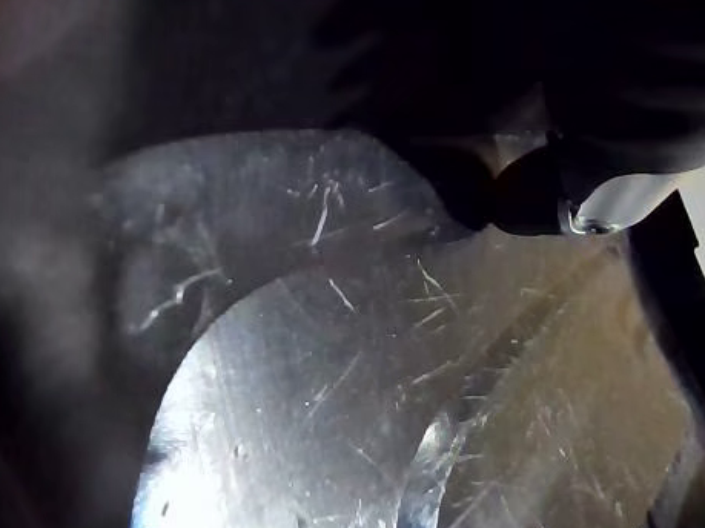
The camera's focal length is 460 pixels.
**Between the spot at pixel (14, 307) and the spot at pixel (314, 244), which is nearer the lens?
(A) the spot at pixel (314, 244)
(B) the spot at pixel (14, 307)**
(B)

**So how far is the spot at pixel (14, 307) from the spot at pixel (74, 399)?
(A) 29 mm
(B) 15 mm**
(B)

**how far is the spot at pixel (228, 25) from the spot at pixel (701, 524) in real life
(A) 291 mm
(B) 482 mm
(C) 176 mm**
(C)

